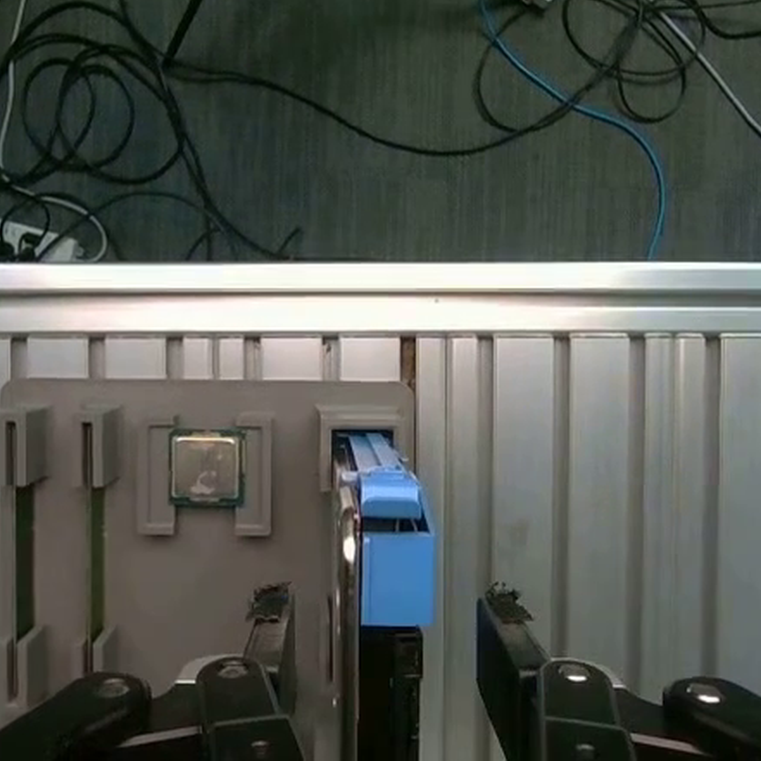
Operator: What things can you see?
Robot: I can see a black gripper, a blue and black part, a square chip, a grey board with holders, a grooved metal table, and cables on the floor.
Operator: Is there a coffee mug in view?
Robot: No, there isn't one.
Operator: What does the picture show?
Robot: A black two-fingered gripper is over a grooved metal table, with a blue and black part between its fingers and a grey board holding a square chip to the left.
Operator: How far should the jaws open to grab the square processor chip seen at (204, 468)?
Robot: 3.5 centimeters
Operator: Roughly how far is the object seen at (394, 549) from the grey holder seen at (137, 625) in the actual scene?
Robot: 20.9 centimeters
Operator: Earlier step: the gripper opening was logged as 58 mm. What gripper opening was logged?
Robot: The logged gripper opening was 58 mm.
